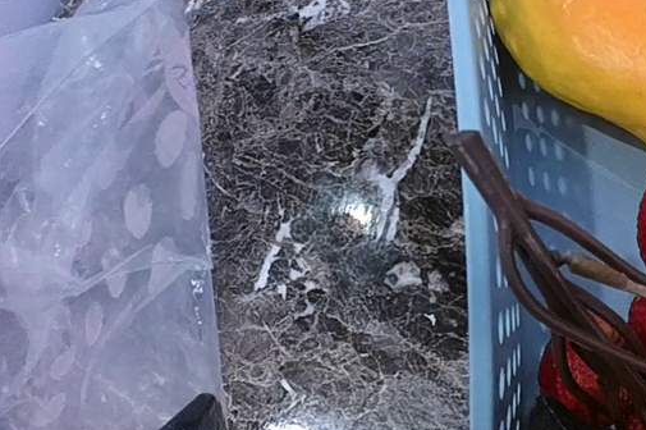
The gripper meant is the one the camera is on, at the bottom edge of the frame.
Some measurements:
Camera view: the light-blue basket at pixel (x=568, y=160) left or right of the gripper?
Pretty sure it's right.

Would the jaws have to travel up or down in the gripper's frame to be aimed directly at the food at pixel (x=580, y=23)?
It's up in the gripper's frame.

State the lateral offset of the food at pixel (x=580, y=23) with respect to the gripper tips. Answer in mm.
Looks like 71 millimetres right.

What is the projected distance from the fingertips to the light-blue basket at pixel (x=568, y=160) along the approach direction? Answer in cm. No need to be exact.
10 centimetres more.

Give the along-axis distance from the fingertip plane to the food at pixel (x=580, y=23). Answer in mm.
Around 86 millimetres forward.

